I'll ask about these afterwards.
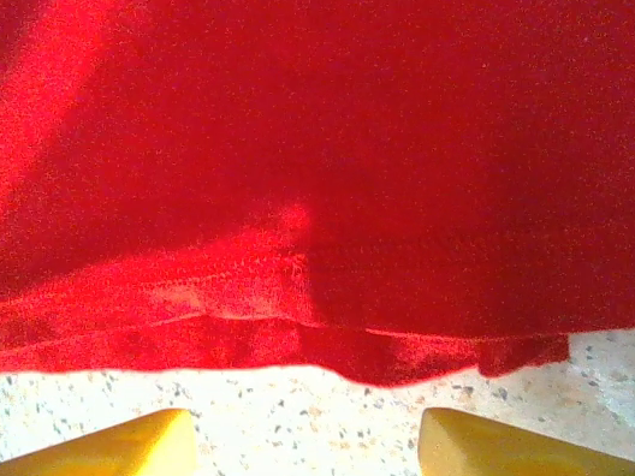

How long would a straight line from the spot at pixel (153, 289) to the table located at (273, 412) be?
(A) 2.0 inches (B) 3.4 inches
(A) 2.0 inches
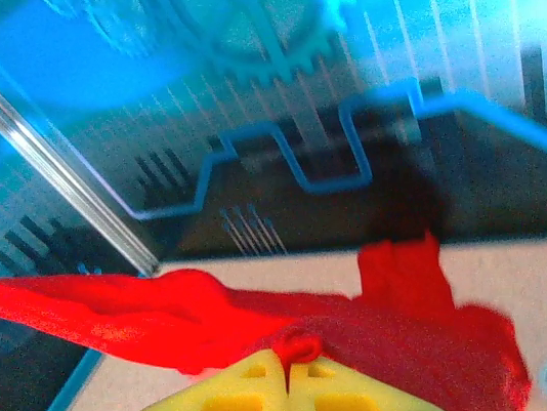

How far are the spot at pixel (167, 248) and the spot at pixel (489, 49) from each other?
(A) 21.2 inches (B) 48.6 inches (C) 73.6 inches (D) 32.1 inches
(D) 32.1 inches
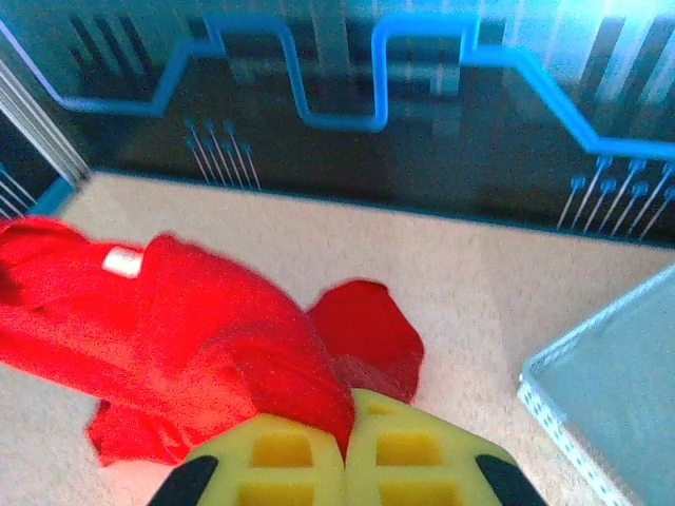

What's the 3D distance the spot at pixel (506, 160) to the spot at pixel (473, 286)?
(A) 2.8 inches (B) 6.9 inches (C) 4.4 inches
(B) 6.9 inches
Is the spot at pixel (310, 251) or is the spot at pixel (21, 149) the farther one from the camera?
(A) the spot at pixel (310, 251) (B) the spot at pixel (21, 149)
(B) the spot at pixel (21, 149)
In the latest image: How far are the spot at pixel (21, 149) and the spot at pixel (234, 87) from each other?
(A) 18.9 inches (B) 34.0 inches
(A) 18.9 inches
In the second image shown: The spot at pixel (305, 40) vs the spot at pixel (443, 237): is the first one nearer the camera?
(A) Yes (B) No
(A) Yes
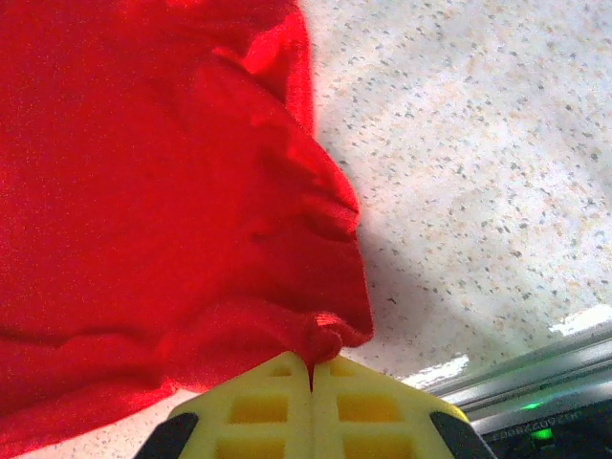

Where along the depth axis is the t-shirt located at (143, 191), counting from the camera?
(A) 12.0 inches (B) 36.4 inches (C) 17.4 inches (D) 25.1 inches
(A) 12.0 inches
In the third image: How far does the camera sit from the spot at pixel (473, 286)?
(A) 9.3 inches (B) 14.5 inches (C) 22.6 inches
(C) 22.6 inches
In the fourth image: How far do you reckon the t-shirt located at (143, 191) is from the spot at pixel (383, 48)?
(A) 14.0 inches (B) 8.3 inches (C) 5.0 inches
(B) 8.3 inches
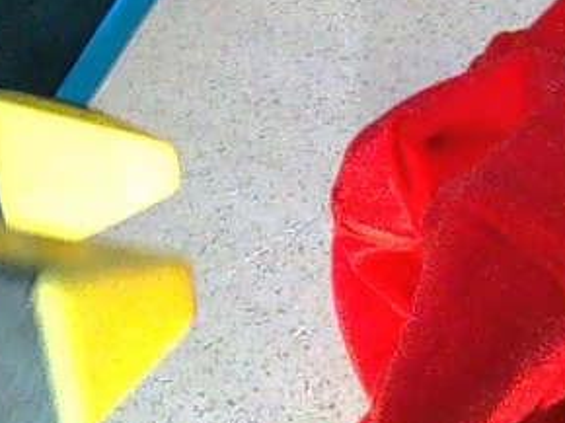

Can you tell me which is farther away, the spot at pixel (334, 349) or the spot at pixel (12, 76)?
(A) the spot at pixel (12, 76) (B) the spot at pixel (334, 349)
(A) the spot at pixel (12, 76)
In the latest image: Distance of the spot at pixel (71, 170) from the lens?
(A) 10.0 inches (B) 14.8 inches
(A) 10.0 inches
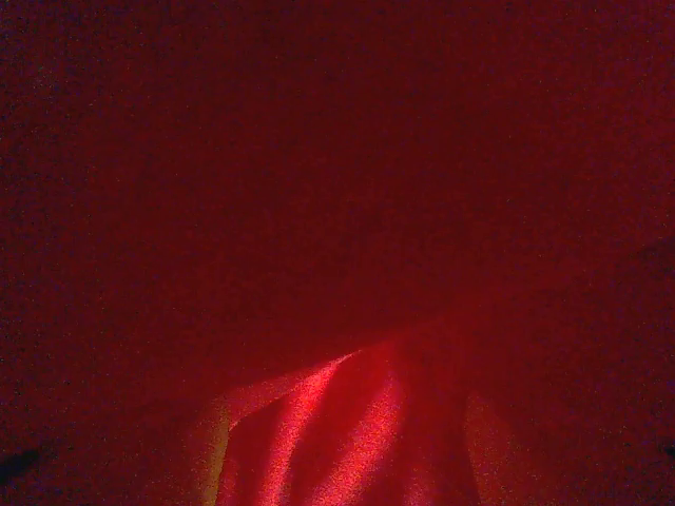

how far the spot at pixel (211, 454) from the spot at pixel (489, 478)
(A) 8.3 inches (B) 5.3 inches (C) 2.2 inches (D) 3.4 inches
(C) 2.2 inches
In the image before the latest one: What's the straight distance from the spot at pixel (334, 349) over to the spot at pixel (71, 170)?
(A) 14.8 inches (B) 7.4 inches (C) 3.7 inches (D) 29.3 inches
(B) 7.4 inches
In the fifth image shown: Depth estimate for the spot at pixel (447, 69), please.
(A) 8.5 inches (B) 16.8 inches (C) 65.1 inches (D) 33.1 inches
(B) 16.8 inches
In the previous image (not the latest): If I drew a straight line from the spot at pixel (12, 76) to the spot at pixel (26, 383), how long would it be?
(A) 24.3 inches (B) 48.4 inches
(A) 24.3 inches
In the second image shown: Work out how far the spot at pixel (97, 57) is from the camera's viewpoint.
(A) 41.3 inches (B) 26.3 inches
(B) 26.3 inches
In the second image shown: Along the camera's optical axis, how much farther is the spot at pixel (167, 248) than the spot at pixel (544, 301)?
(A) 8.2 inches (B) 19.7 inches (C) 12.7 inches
(B) 19.7 inches
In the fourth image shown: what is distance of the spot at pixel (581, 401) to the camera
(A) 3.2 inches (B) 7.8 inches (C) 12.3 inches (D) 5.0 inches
(B) 7.8 inches
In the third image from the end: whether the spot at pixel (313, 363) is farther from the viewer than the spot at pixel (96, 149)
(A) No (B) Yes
(A) No
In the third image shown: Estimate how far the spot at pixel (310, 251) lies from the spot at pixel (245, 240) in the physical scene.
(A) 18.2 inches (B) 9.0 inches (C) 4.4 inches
(C) 4.4 inches
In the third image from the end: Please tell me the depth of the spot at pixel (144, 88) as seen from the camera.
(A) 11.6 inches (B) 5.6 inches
(A) 11.6 inches
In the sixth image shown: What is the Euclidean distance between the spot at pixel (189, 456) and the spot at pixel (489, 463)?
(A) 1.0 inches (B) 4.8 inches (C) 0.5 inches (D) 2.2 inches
(D) 2.2 inches
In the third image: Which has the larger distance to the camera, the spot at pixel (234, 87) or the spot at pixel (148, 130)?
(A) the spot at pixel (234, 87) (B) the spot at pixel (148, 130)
(B) the spot at pixel (148, 130)
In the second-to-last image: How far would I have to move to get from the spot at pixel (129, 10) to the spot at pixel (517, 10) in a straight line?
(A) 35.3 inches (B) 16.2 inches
(B) 16.2 inches
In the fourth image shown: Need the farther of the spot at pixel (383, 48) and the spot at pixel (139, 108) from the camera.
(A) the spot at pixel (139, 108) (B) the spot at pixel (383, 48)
(A) the spot at pixel (139, 108)
